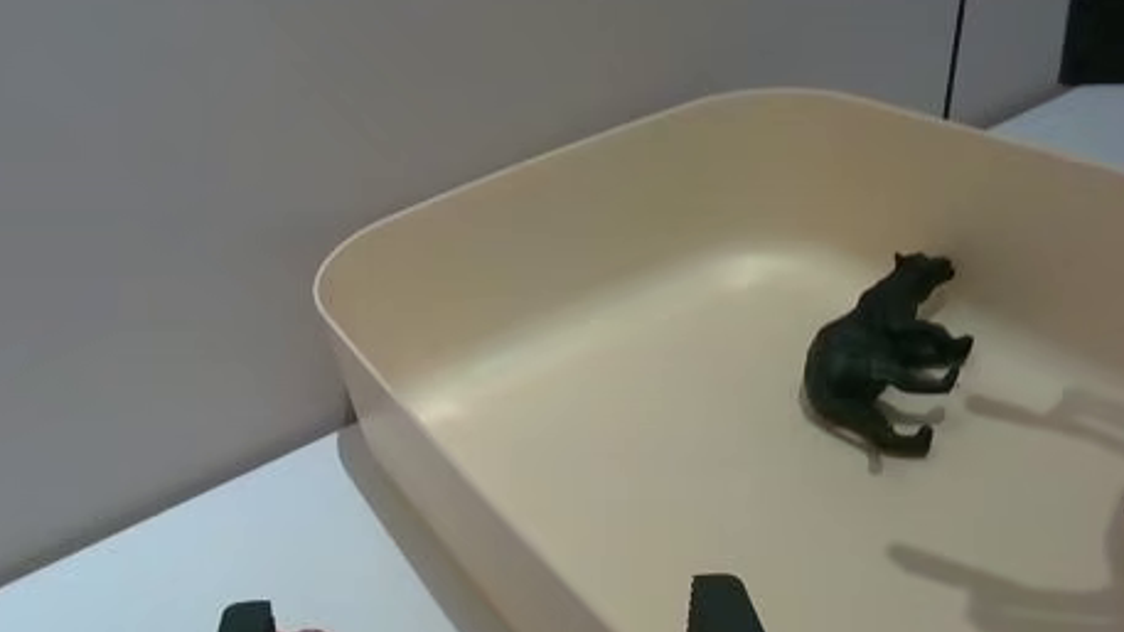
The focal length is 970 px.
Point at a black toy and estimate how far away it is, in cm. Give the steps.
Location: (879, 350)
Edges: (835, 322), (958, 374)
Apparent size = sqrt((958 - 835)^2 + (374 - 322)^2) = 134 px
True size: about 4.7 cm
Depth = focal length * true size / apparent size = 970 * 4.7 / 134 = 34.0 cm
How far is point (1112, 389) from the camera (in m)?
0.34
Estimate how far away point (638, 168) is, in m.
0.41
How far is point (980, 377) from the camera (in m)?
0.37
